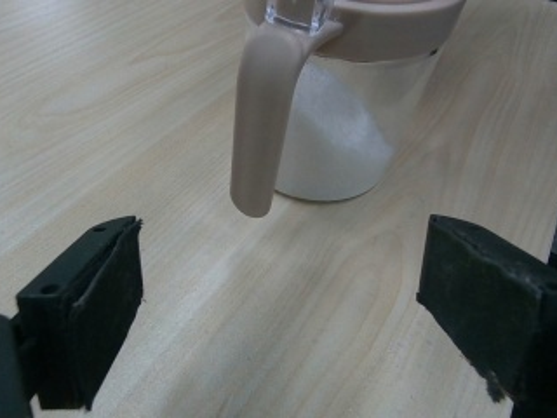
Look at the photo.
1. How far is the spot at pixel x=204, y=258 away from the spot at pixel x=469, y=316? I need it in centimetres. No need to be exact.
Roughly 11 cm
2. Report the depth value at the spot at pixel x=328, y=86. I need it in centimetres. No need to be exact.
Roughly 14 cm
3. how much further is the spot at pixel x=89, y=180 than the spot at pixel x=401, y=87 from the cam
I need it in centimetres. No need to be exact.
Roughly 3 cm
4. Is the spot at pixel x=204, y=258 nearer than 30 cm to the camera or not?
Yep
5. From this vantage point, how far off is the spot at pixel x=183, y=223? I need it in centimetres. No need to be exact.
Roughly 17 cm
